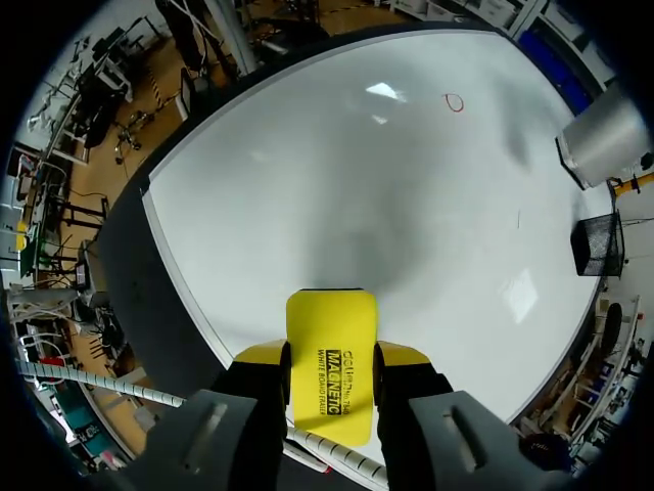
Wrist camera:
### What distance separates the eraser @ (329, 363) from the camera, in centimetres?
10.5 cm.

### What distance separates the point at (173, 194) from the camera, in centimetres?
19.0 cm.

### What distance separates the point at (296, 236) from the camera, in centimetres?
18.2 cm.

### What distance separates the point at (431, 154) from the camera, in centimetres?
18.3 cm.

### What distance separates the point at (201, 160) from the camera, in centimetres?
19.1 cm.

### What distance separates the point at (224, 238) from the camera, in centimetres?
18.5 cm.

